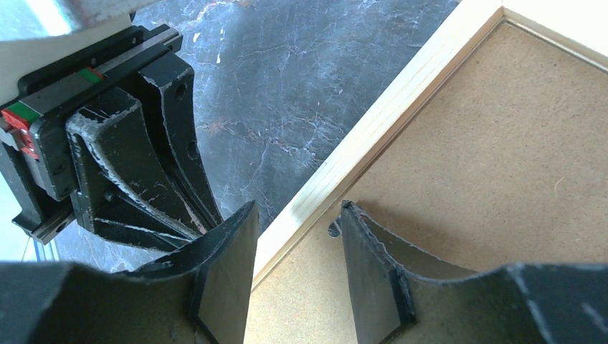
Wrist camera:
Prompt: How far are pixel <568, 57> and pixel <591, 158> from each other in cm? Number only.
Response: 3.9

Prompt: Let me know the depth of pixel <568, 57>. Use cm. Number only.
Response: 11.6

Prompt: What's the depth of pixel <564, 192> in this frame in cm? Number only.
Response: 11.2

Prompt: Which is closer: pixel <591, 158>, pixel <341, 211>?
Response: pixel <591, 158>

Prompt: Could you check if pixel <312, 85> is closer to the camera than 10 cm?
Response: No

Prompt: From this vantage point, how far off is pixel <19, 180> in cm? Number only.
Response: 11.6

Prompt: distance camera pixel <487, 186>
Use cm. Number only.
Response: 12.8

Prompt: Measure how far pixel <312, 85> and pixel <19, 180> are from each other. Use cm. Number only.
Response: 14.7

